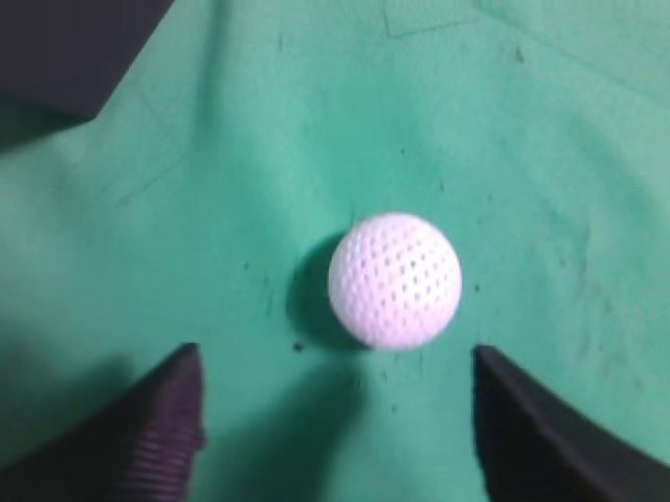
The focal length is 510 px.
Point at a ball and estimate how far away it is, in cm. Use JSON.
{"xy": [395, 278], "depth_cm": 14.3}
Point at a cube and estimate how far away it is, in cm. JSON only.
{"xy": [73, 47], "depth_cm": 14.3}
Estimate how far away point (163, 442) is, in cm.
8.8
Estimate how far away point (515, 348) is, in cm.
17.8
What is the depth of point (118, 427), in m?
0.079
